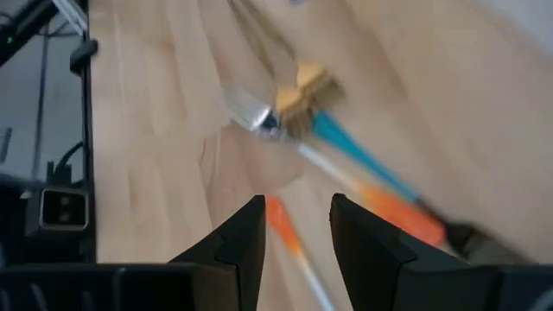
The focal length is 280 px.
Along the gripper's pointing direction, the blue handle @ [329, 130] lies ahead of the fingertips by 0.113 m.
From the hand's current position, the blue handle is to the right.
